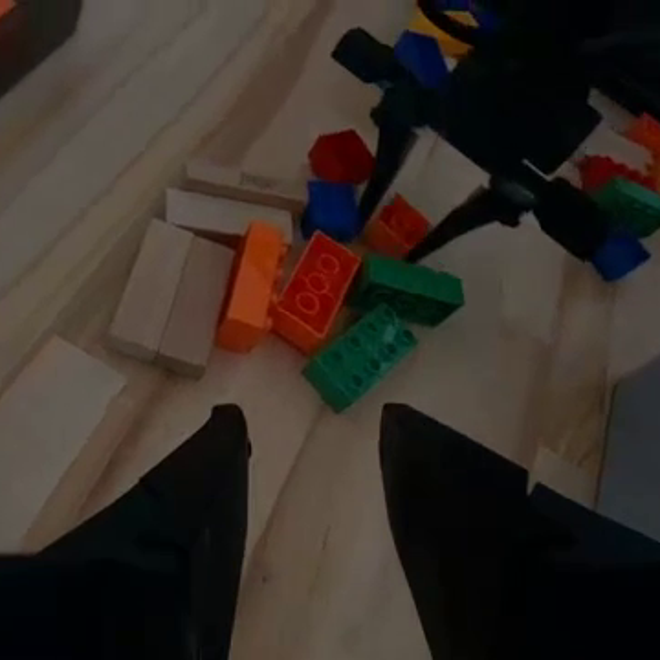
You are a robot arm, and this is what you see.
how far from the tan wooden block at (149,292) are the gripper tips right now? Roughly 21.1 centimetres.
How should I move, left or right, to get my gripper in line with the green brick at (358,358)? Right.
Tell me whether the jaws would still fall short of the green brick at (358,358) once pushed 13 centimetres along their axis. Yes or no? Yes.
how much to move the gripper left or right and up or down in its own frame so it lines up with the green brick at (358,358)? 4.0 centimetres right, 6.8 centimetres down.
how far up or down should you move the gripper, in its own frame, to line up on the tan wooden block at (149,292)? 2.7 centimetres down.
